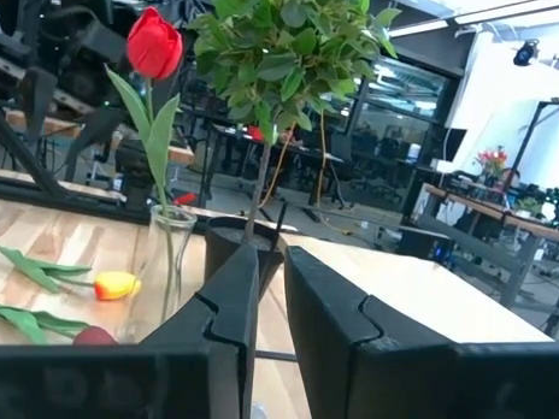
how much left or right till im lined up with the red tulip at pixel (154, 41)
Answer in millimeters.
74 mm to the left, roughly.

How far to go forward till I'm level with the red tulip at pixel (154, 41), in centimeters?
Roughly 20.7 cm ahead of the tips.

